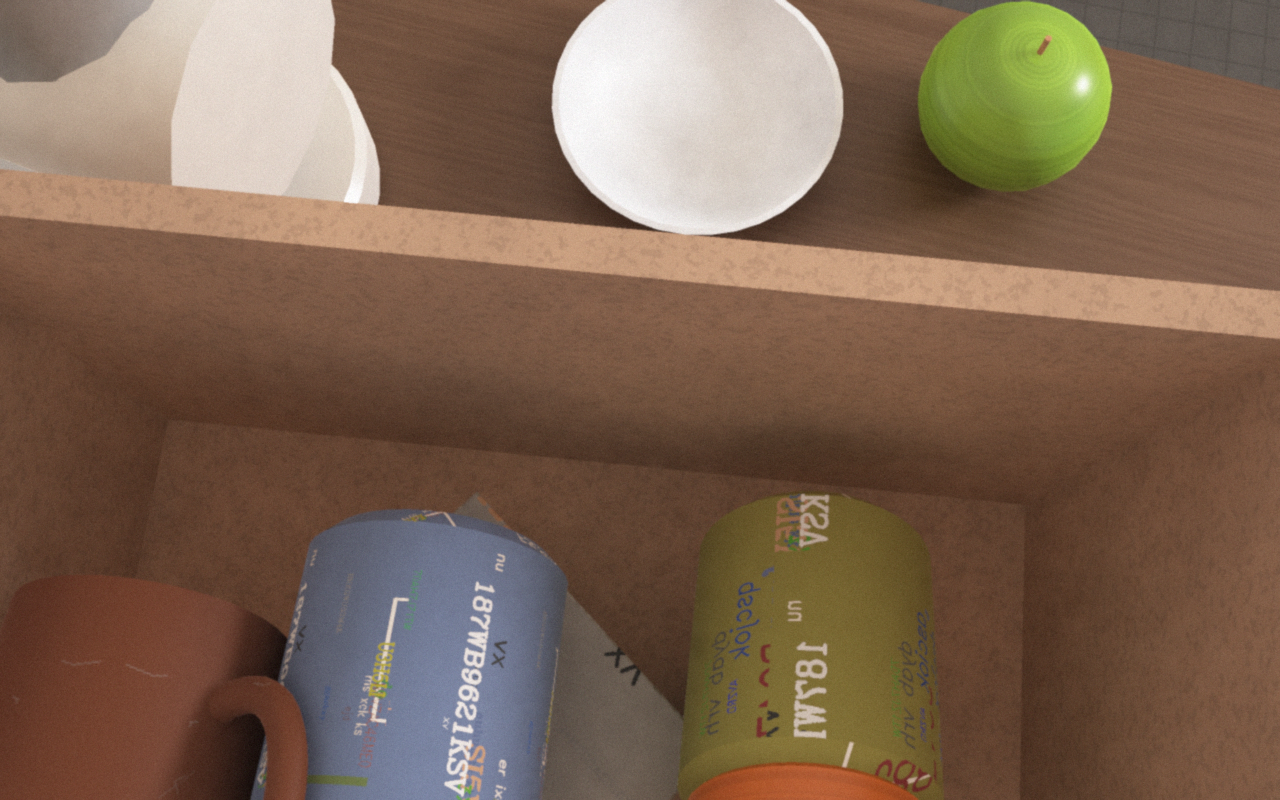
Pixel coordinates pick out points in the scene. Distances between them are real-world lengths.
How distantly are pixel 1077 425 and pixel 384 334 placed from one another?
214 millimetres

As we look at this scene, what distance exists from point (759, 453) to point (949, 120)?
0.159 m

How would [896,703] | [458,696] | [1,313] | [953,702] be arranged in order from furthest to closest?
[953,702] > [1,313] > [896,703] > [458,696]

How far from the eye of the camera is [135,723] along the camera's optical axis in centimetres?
31.2

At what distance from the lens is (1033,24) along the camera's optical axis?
478 mm

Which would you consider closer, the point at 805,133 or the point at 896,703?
the point at 896,703

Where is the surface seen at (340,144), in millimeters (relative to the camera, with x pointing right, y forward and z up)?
(-124, 501, 106)

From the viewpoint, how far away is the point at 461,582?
13.04 inches

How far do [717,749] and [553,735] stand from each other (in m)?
0.077

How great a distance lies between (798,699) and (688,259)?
13.0 centimetres

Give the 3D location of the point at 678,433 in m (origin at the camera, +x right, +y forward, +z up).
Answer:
(0.014, 0.437, -0.012)

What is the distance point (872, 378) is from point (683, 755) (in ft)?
0.406

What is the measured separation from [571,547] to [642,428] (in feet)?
0.259

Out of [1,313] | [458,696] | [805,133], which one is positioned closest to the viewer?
[458,696]

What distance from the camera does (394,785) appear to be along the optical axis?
30.4 centimetres

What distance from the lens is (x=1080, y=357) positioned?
31.3 cm

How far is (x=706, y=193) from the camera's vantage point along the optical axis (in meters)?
0.530

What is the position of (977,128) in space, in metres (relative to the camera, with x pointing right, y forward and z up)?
(0.135, 0.482, 0.108)

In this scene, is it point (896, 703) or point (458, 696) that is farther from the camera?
point (896, 703)

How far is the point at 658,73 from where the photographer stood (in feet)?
1.789

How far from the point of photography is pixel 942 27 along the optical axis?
0.557 m

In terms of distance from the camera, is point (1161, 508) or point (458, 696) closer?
point (458, 696)

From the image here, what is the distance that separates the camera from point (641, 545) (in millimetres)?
490
